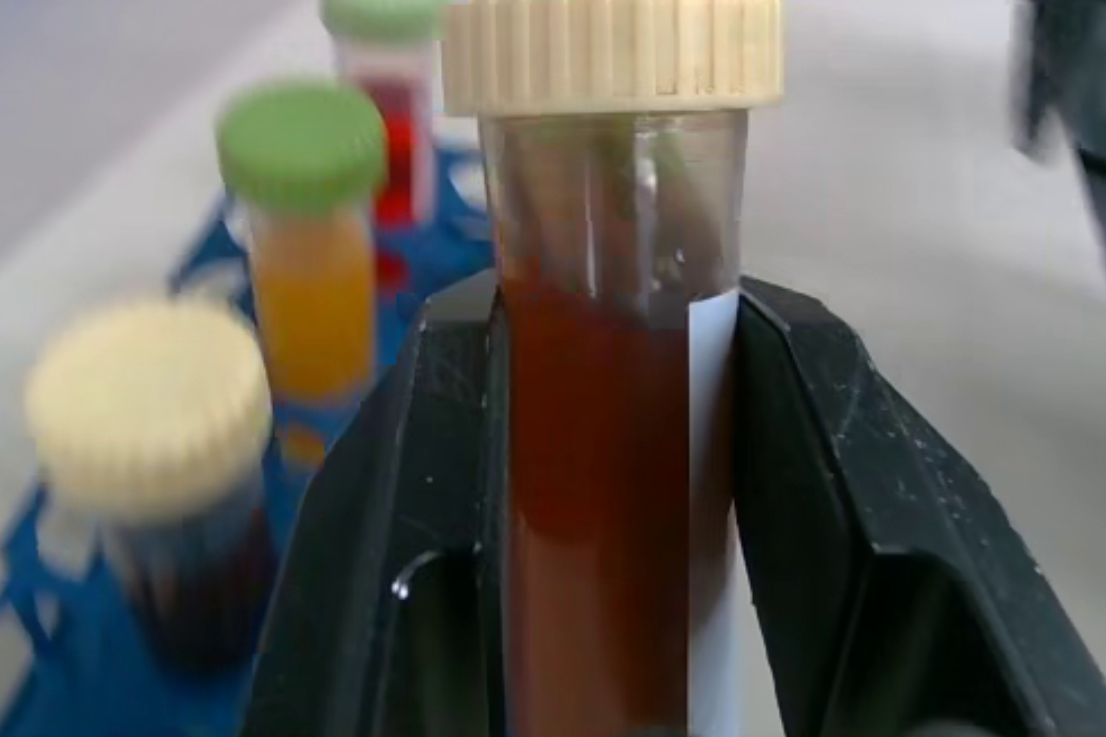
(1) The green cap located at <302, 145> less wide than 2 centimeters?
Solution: No.
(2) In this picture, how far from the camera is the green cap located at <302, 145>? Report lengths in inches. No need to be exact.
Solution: 7 inches.
